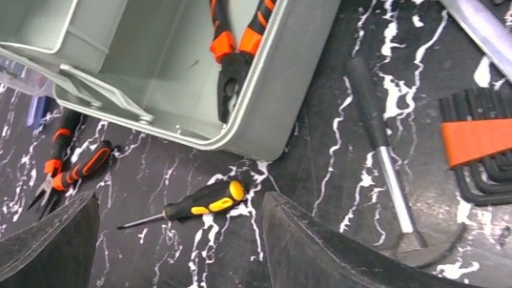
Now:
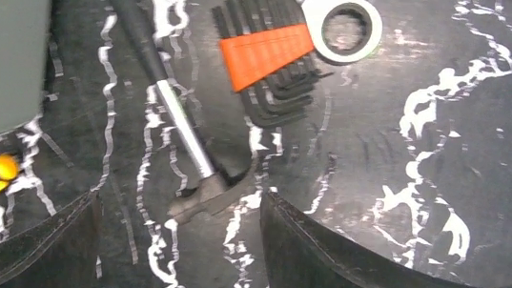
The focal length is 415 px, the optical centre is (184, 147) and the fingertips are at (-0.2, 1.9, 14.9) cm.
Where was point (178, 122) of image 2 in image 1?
[390, 183]
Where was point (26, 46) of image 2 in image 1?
[292, 100]
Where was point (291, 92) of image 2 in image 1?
[508, 174]
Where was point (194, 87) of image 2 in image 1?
[409, 159]
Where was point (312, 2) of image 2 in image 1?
out of view
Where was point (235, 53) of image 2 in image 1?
[454, 135]
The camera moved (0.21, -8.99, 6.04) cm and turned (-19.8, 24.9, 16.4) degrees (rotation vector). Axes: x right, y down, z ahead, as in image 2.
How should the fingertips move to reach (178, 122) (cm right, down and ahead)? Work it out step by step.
Match in image 1: (390, 183)
Lens distortion: small
Corrected for the turn = (390, 183) rotated by (19.8, -24.9, -16.4) degrees = (181, 9)
Shift in y = 9 - 122 = -113 px
Pixels from centre = 9 - 147 = -138 px
Depth = (focal length * move down - pixels from centre * move ahead) / shift = (415 * (-8.99) - (-138) * 6.04) / (-113) = (-3730.85 - (-833.52)) / (-113) = -2897.33 / (-113) = 25.6 cm
Right of the camera = (x - centre x) * depth / focal length = (178 - 184) * 25.6 / 415 = -0.4 cm
Down from the camera = (y - centre y) * depth / focal length = (122 - 147) * 25.6 / 415 = -1.5 cm
From the fingertips = (right, down, depth) - fingertips = (-0.4, -1.5, 25.6) - (-0.2, 1.9, 14.9) = (-0.2, -3.4, 10.7) cm
Would closing now pinch that exact spot? no
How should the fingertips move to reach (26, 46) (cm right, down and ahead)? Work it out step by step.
Match in image 1: (292, 100)
Lens distortion: small
Corrected for the turn = (292, 100) rotated by (19.8, -24.9, -16.4) degrees = (68, -62)
Shift in y = -62 - 46 = -108 px
Pixels from centre = -62 - 147 = -209 px
Depth = (focal length * move down - pixels from centre * move ahead) / shift = (415 * (-8.99) - (-209) * 6.04) / (-108) = (-3730.85 - (-1262.36)) / (-108) = -2468.49 / (-108) = 22.9 cm
Right of the camera = (x - centre x) * depth / focal length = (26 - 184) * 22.9 / 415 = -8.7 cm
Down from the camera = (y - centre y) * depth / focal length = (46 - 147) * 22.9 / 415 = -5.6 cm
From the fingertips = (right, down, depth) - fingertips = (-8.7, -5.6, 22.9) - (-0.2, 1.9, 14.9) = (-8.5, -7.5, 8.0) cm
Would closing now pinch that exact spot? no
